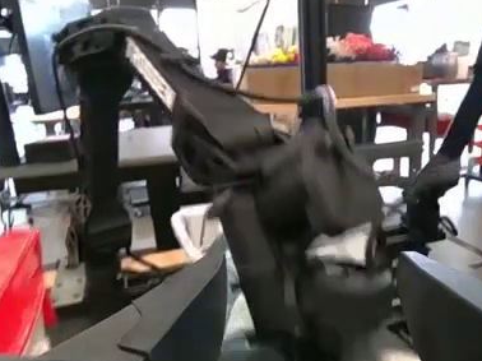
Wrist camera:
Measure the sideways offset of the white label at <151, 75> from the jaws. Measure in inches. Number only. Use signs: + is left. +5.0
Tell me how much farther the gripper must advance to line up with the white label at <151, 75>. Measure in inches. Number only. 11.7
Given the wrist camera frame, should the end effector be moved up or down to point directly at the white label at <151, 75>? up
